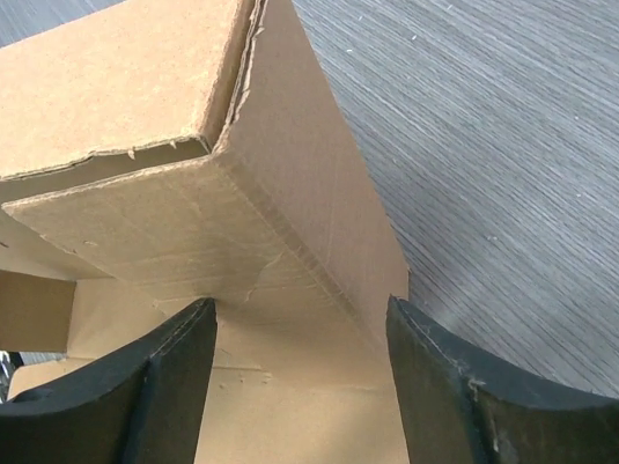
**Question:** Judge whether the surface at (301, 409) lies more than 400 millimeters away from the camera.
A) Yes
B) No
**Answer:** B)

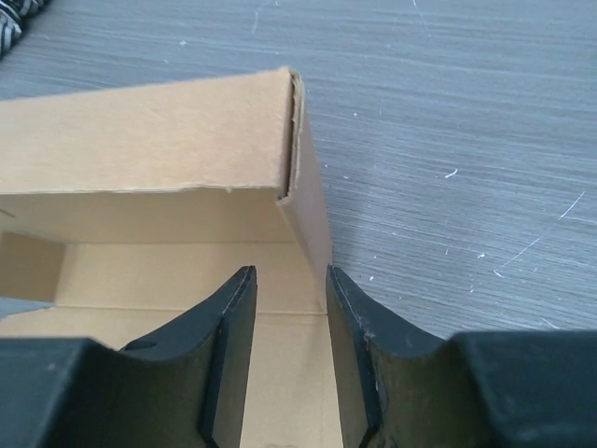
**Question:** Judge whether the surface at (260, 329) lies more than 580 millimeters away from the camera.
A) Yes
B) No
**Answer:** B)

